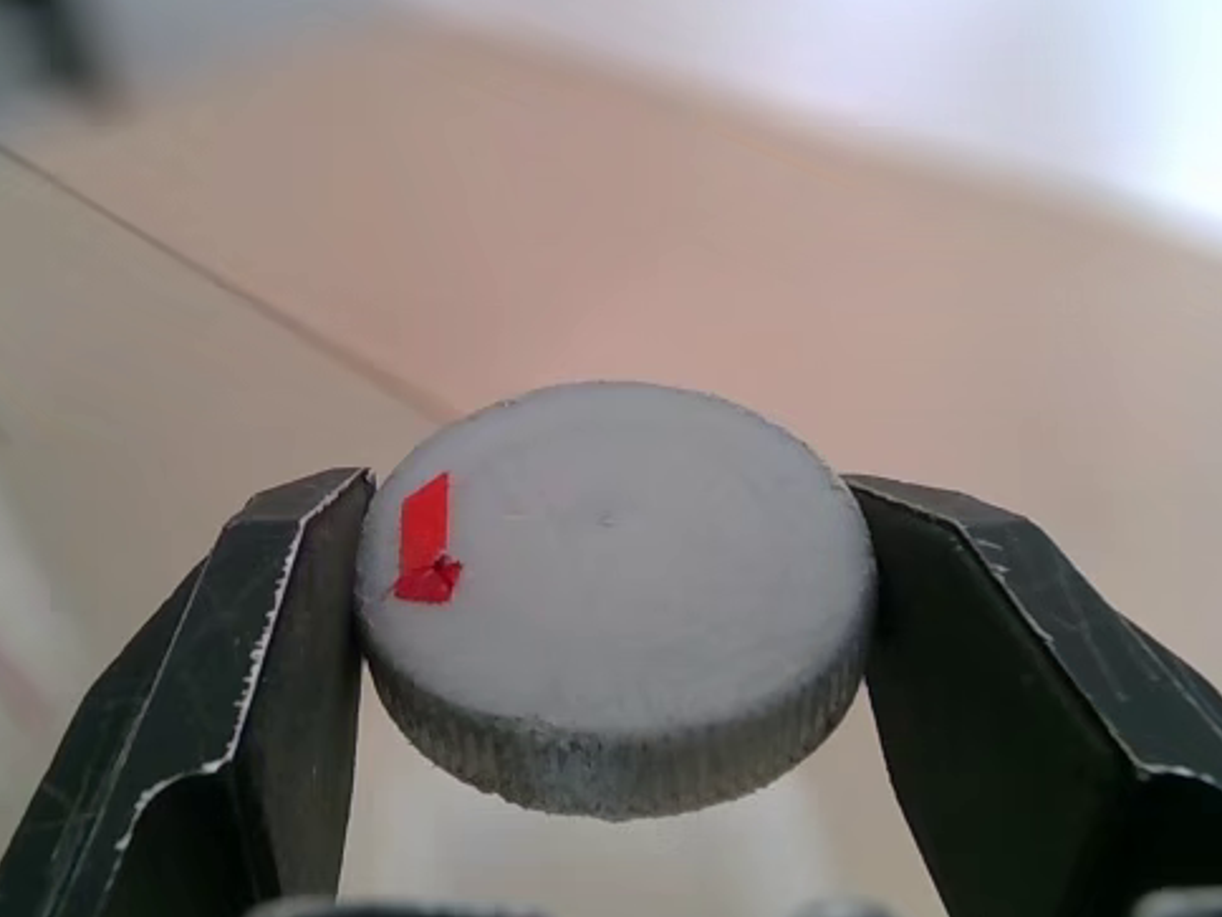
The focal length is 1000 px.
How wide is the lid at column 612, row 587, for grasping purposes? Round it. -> 4 cm
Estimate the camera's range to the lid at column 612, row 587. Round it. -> 9 cm
